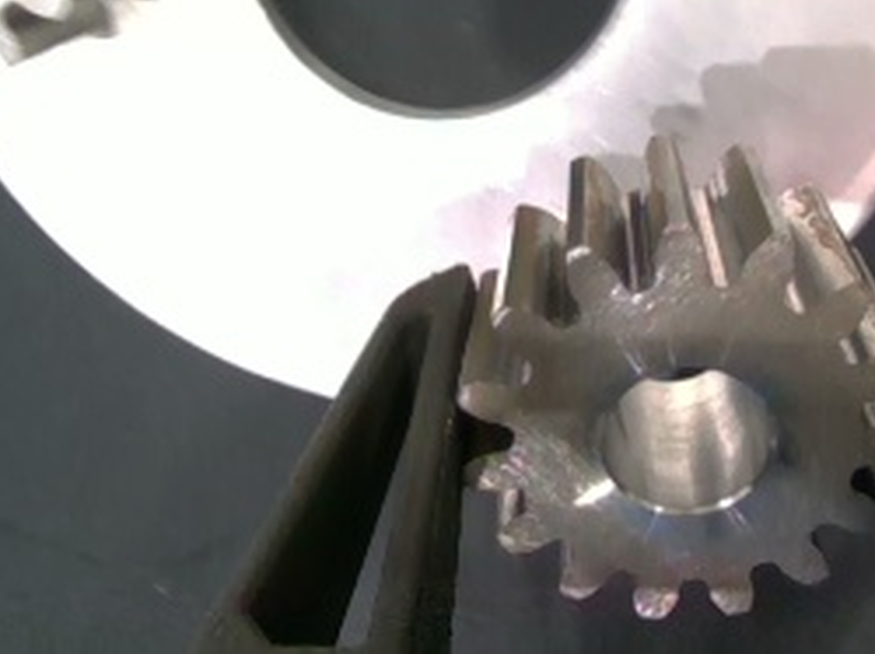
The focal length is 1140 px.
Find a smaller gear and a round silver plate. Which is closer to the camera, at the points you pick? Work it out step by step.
Smaller gear: pixel (687, 417), depth ≈ 11.1 cm
Round silver plate: pixel (859, 1), depth ≈ 14.8 cm
Comparison: 11.1 < 14.8
Closer to the camera: smaller gear
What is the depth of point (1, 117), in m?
0.151
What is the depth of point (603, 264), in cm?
9.7
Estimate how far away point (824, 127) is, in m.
0.154
